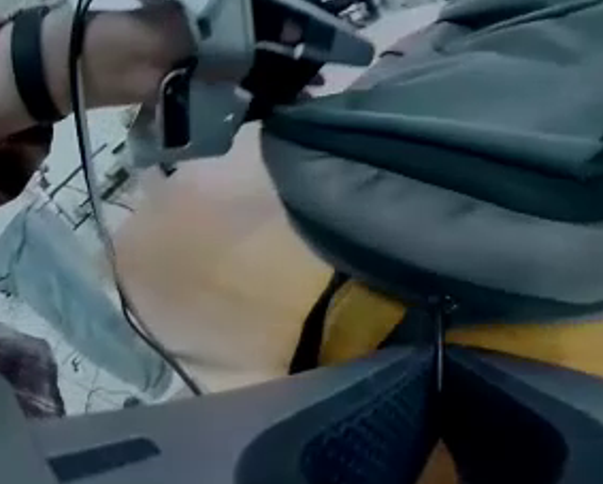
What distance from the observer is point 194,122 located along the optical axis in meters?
0.191

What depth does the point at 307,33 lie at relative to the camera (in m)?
0.191

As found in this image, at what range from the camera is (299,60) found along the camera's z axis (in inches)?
7.95

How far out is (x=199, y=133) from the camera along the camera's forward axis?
19.4 cm

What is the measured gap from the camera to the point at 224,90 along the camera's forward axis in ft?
0.620
